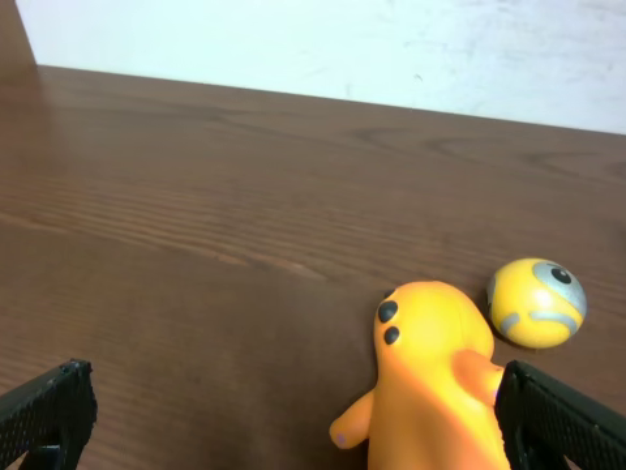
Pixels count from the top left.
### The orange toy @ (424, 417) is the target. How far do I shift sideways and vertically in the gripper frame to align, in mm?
The alignment correction needed for the orange toy @ (424, 417) in the gripper's frame is 61 millimeters to the right and 83 millimeters down.

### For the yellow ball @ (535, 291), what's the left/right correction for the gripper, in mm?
For the yellow ball @ (535, 291): 149 millimeters to the right.

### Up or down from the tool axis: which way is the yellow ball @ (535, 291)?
To aim directly at the yellow ball @ (535, 291), the end effector must shift, in its own frame, down.

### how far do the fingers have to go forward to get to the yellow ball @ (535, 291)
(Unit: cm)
Roughly 14.3 centimeters.

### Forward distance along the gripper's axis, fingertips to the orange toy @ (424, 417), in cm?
The orange toy @ (424, 417): 6.3 centimeters.

